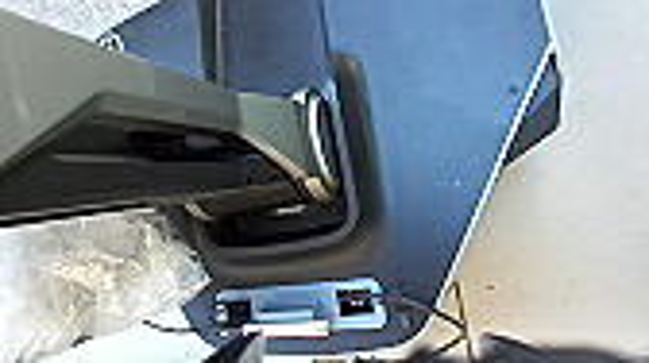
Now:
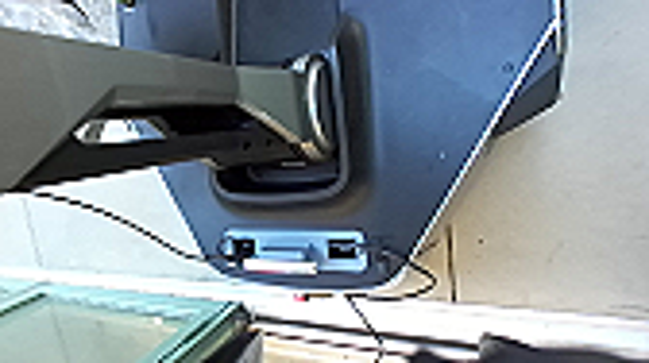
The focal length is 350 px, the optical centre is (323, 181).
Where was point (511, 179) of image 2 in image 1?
[512, 216]
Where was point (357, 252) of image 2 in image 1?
[373, 305]
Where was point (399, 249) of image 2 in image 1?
[422, 297]
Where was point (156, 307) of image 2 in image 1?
out of view
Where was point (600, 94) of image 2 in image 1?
[585, 125]
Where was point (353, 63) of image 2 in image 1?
[349, 101]
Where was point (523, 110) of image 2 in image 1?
[529, 135]
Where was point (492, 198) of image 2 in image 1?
[496, 239]
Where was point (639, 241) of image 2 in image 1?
out of view
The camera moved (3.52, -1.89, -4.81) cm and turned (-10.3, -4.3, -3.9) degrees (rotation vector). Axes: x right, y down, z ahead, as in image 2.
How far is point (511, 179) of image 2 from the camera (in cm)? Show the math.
In image 1: (512, 216)
Lens distortion: small
With the camera's turn undone = (512, 216) rotated by (10.3, 4.3, 3.9) degrees = (546, 167)
Shift in x = 546 − 511 = 35 px
Pixels from centre = 546 − 323 = 223 px
Depth = (focal length × move right − pixels from centre × move ahead) ÷ shift = (350 × 3.52 − 223 × (-4.81)) ÷ 35 = (1232 − (-1072.63)) ÷ 35 = 2304.63 ÷ 35 = 65.8 cm
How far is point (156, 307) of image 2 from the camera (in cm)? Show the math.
In image 1: out of view, so can't triangulate
Depth ≈ 111.6 cm
